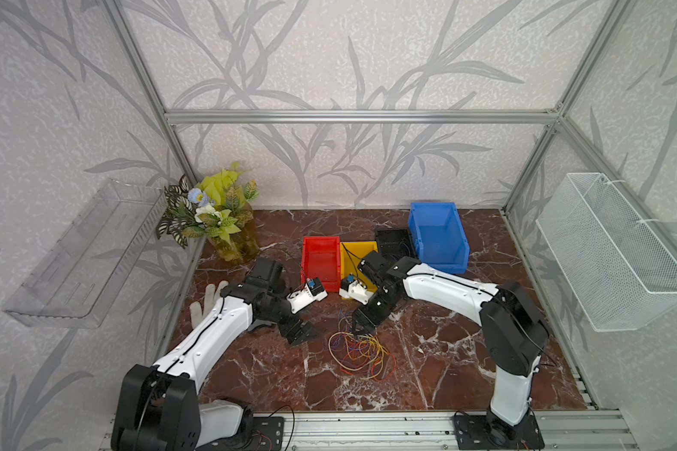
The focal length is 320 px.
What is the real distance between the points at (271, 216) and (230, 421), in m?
0.744
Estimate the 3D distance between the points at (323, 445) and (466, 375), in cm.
40.5
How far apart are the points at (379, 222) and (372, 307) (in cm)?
47.5
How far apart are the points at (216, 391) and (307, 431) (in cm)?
25.5
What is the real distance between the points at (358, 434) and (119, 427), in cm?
53.2
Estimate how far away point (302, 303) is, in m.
0.736
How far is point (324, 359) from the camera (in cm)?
86.9
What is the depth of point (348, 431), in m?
0.768
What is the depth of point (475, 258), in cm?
108.7
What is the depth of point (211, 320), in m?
0.527
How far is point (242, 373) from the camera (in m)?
0.846
